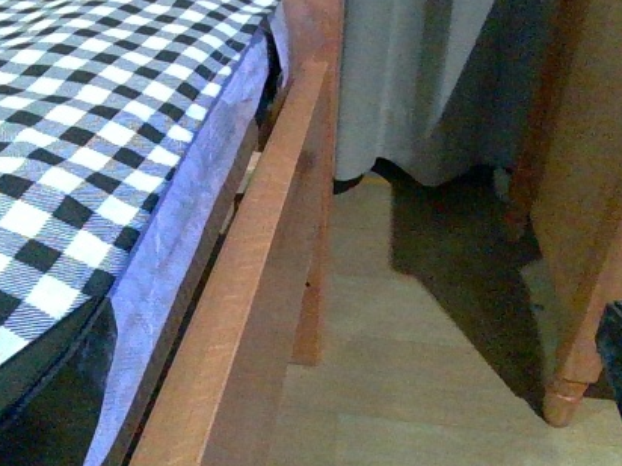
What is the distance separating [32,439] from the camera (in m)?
0.079

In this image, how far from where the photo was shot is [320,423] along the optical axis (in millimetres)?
677

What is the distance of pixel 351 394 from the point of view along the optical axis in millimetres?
708

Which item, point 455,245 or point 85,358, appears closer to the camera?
point 85,358

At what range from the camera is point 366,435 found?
668 mm

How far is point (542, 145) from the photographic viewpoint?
0.814 metres

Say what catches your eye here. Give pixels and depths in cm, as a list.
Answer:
- checked cover [0, 127]: 19.6 cm

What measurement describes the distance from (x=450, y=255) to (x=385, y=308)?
0.550ft

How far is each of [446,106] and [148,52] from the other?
0.717 meters

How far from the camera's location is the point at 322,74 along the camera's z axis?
1.500ft

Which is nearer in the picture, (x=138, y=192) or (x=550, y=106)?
(x=138, y=192)

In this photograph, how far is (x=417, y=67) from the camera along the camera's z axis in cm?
92.6

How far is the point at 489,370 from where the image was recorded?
0.746m

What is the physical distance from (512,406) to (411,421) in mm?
122

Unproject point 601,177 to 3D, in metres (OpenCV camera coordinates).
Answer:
(0.266, -0.051, 0.552)

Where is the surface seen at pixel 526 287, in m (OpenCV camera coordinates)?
(0.310, 0.078, 0.879)

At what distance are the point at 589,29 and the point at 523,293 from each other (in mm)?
381

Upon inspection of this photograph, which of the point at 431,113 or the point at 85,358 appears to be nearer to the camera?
the point at 85,358
